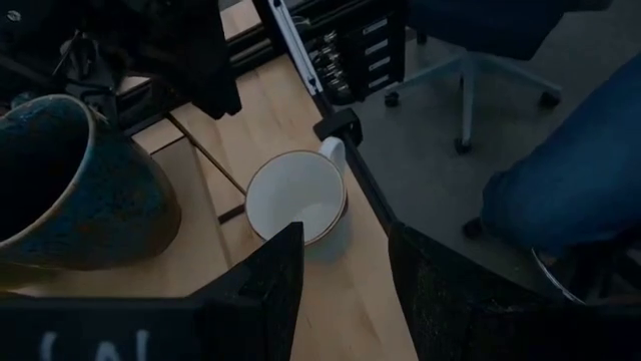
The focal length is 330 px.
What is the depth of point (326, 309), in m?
0.361
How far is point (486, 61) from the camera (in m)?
1.270
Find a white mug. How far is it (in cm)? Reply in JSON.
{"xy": [298, 197], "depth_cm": 30.7}
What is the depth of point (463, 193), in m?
1.244
